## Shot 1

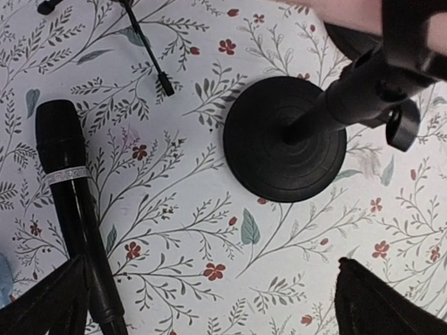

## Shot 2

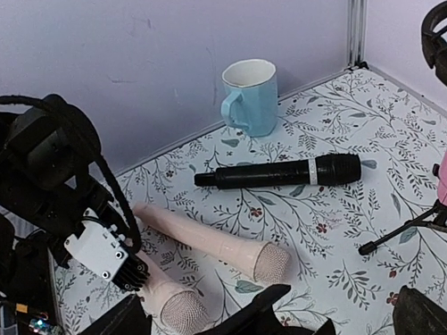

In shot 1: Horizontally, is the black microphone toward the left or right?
Left

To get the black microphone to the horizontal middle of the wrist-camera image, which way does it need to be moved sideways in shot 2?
Left

